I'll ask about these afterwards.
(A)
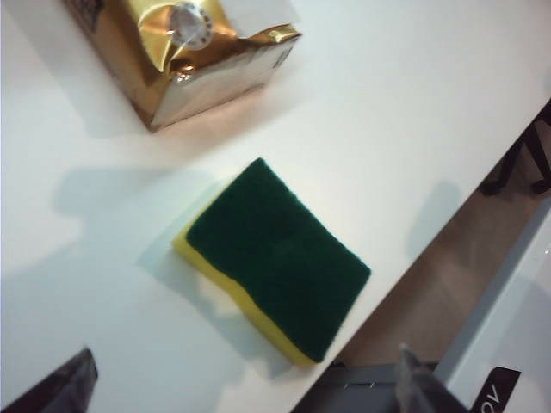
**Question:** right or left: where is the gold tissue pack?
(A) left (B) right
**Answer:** (A)

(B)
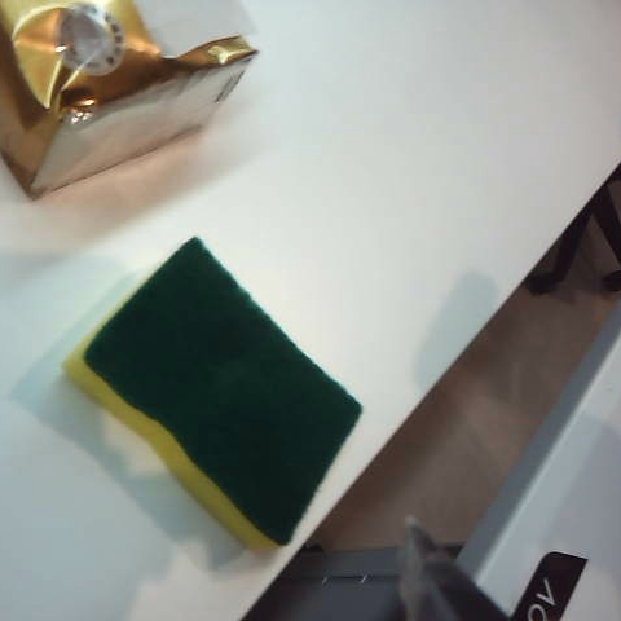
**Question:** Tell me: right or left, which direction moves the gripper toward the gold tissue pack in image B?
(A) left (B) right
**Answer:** (A)

